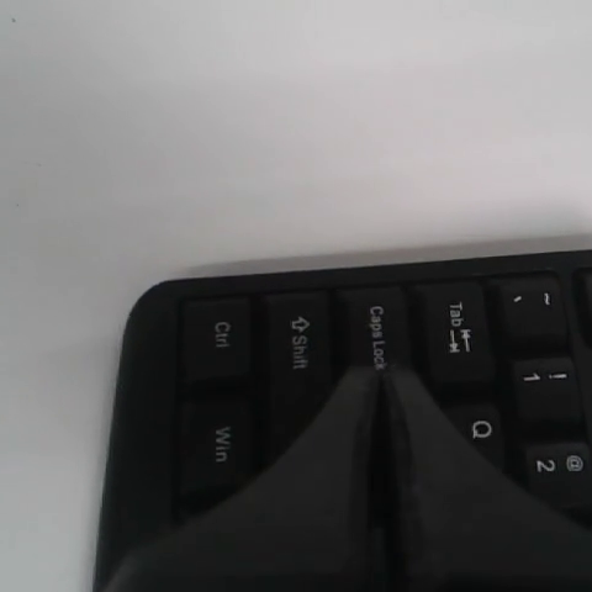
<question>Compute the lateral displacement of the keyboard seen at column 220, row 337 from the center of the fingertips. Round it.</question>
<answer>0.04 m to the left</answer>
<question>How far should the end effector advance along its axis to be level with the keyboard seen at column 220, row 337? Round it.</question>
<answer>0.03 m</answer>
